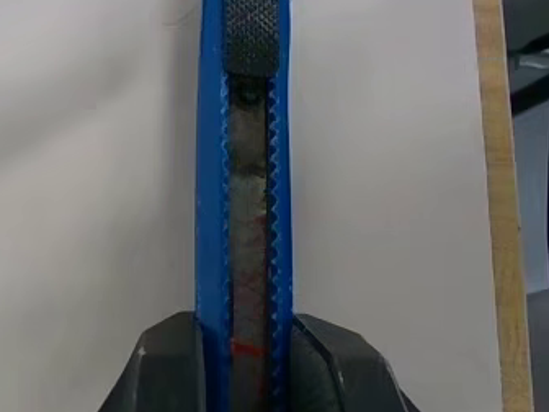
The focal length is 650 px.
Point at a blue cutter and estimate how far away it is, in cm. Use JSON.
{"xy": [242, 146], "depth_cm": 10.2}
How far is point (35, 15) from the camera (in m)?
0.124
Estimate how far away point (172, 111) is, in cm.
12.0
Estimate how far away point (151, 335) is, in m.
0.087
